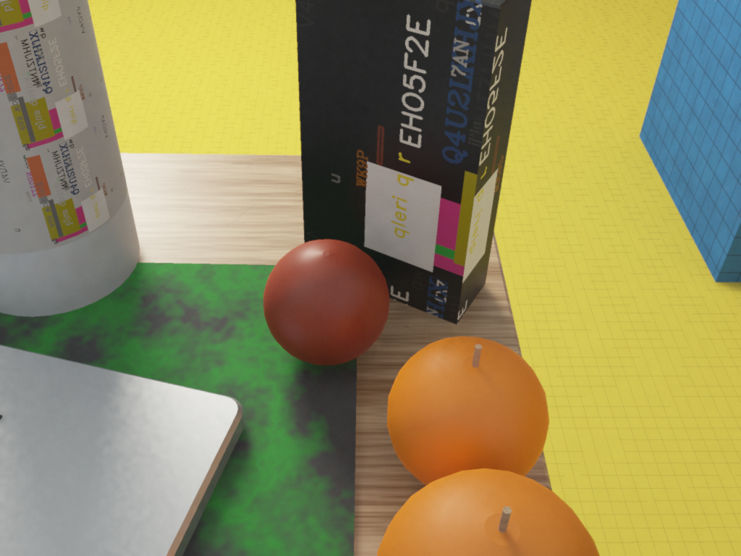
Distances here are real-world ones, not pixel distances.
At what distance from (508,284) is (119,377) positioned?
1.310 meters

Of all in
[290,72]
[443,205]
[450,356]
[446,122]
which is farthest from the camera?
[290,72]

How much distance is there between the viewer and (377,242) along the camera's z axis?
0.390 m

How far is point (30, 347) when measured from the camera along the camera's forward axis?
374 millimetres

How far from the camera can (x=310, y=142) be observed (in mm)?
374

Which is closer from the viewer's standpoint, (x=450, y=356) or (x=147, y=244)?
(x=450, y=356)

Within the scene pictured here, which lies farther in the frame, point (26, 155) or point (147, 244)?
point (147, 244)

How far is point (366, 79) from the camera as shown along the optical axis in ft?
1.106

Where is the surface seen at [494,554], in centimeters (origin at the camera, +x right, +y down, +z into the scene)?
(3.6, 8.0, 22.9)

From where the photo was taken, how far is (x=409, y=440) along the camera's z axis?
0.973ft

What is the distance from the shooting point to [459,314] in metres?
0.393

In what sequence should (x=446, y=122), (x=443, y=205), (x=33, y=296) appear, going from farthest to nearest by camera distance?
(x=33, y=296) > (x=443, y=205) > (x=446, y=122)

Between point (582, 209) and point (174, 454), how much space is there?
5.239 ft

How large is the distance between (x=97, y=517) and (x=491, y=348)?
6.35 inches

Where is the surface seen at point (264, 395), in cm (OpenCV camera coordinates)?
(-4.8, 5.3, 35.6)

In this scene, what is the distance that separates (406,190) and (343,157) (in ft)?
0.112

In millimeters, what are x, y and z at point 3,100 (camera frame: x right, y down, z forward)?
(-147, -71, 316)

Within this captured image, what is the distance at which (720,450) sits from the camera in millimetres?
1301

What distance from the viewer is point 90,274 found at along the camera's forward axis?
0.388 m

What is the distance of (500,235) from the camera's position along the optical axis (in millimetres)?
1716

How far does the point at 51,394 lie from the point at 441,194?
190mm

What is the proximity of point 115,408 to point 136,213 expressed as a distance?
158mm
